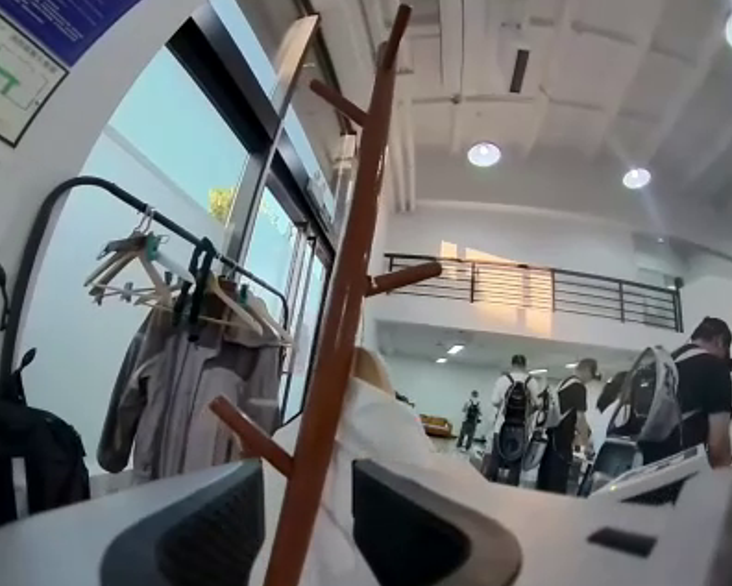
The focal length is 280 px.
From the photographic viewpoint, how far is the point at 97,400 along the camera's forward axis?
60.8 centimetres

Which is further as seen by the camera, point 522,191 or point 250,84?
point 522,191

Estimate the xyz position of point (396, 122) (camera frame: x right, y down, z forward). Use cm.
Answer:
(50.2, -243.3, 381.6)

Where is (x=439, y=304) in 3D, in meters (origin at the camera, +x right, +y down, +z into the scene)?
(1.317, 0.186, 5.079)

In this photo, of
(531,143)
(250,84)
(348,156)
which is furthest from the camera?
(531,143)

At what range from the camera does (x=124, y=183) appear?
0.724m

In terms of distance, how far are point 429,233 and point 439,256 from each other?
0.500 meters

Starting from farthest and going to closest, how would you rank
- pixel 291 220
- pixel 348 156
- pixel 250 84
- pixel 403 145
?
pixel 403 145
pixel 348 156
pixel 291 220
pixel 250 84

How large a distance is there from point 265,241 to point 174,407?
1.261m

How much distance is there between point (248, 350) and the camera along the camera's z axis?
2.528 ft

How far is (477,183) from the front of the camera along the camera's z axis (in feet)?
17.881

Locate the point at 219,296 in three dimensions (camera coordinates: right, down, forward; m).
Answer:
(-0.416, 0.003, 0.726)

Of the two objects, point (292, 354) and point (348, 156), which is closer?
point (292, 354)

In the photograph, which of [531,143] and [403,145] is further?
[531,143]

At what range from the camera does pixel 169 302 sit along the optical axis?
1.392 ft

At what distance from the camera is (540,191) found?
5.119m

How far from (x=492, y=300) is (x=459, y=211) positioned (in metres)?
1.894

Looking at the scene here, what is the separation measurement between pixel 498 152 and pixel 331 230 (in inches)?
131.56

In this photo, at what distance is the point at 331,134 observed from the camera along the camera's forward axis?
321.6 cm

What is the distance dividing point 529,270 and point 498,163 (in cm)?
228.1

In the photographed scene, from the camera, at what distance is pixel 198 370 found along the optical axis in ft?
2.313

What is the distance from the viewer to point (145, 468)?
584 millimetres

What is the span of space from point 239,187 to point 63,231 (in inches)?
40.27
